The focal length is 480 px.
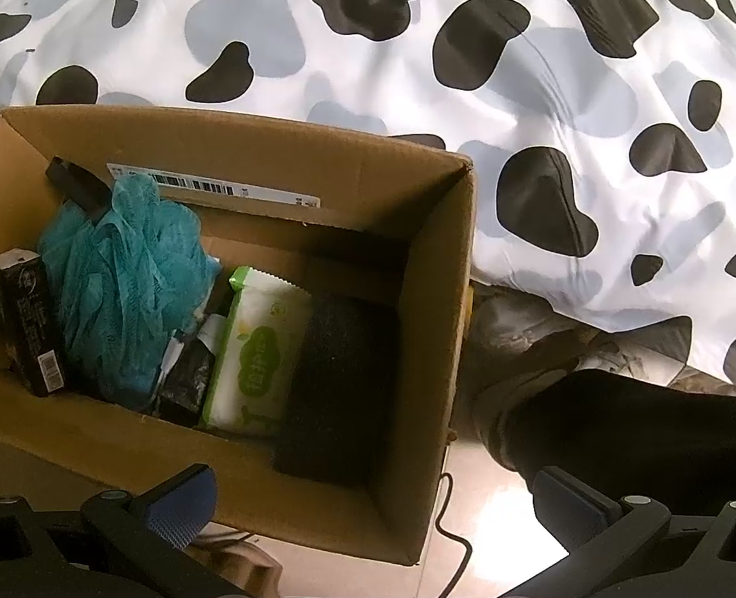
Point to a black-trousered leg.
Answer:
(708, 454)

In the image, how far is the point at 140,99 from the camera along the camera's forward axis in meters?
0.237

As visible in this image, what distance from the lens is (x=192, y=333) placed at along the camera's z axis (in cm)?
28.2

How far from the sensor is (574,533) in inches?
3.78

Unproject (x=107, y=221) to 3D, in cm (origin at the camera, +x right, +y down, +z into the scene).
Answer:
(-12.8, -4.1, 21.4)

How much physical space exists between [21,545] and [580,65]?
1.030 feet

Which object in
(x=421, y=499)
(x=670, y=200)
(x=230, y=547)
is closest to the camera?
(x=421, y=499)

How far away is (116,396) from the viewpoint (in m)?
0.235

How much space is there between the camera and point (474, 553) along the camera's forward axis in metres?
0.572

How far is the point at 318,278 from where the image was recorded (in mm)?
302

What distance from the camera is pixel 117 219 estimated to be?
0.714 ft

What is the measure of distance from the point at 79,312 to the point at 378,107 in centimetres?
18.7

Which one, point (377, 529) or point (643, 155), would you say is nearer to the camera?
point (377, 529)

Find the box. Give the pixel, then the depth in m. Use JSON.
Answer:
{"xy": [436, 305], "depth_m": 0.204}

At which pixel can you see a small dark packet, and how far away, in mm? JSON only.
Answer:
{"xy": [187, 382], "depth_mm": 278}

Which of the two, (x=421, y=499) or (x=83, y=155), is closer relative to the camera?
(x=421, y=499)

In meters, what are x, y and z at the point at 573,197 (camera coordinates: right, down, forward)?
(0.114, -0.060, 0.253)

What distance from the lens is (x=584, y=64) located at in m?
0.240

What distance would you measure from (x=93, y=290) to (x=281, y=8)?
0.185 m

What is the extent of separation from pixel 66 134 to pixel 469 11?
0.766 ft
